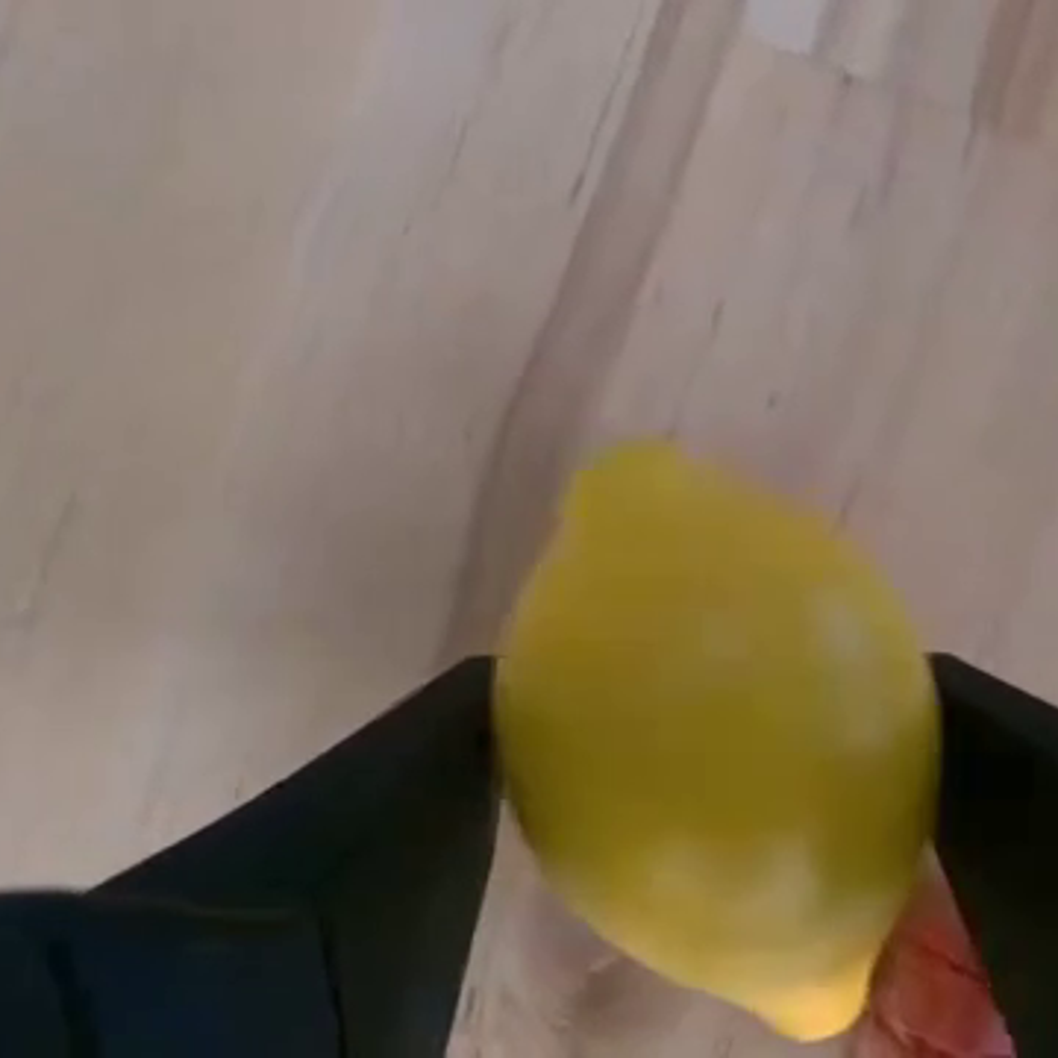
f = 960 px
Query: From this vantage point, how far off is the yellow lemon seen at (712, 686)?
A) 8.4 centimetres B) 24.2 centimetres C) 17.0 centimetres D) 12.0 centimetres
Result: A)
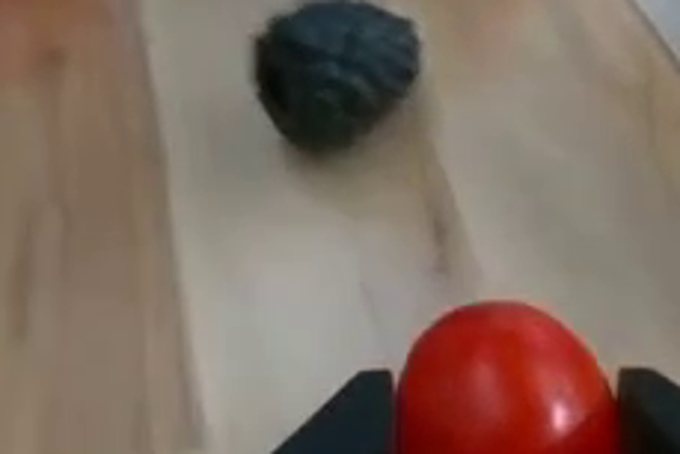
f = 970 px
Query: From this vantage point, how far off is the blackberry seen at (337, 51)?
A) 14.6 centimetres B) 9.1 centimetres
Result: A)
